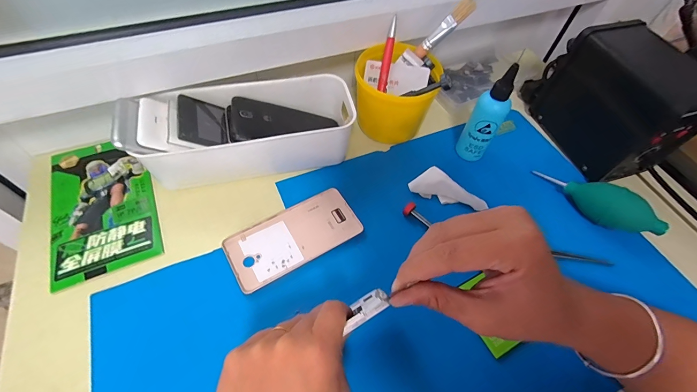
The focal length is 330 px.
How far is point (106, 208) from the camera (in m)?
0.38
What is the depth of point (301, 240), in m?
0.37
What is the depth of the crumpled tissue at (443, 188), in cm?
40.9
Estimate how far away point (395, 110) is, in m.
0.39
